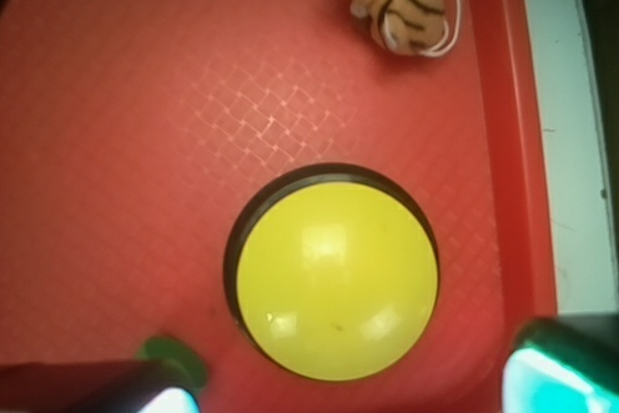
width of the yellow button seen at <337, 270> in scene	3 in
sensor-to-yellow button seen at <337, 270> distance	5 in
